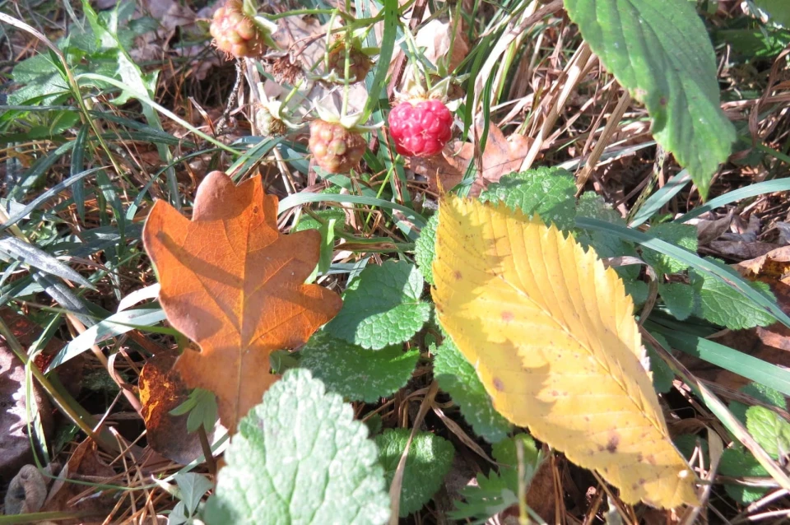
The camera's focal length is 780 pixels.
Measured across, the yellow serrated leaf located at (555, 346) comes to 4 centimetres.
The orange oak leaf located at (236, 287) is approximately 4 centimetres in width.
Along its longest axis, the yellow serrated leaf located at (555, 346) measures 8 centimetres.
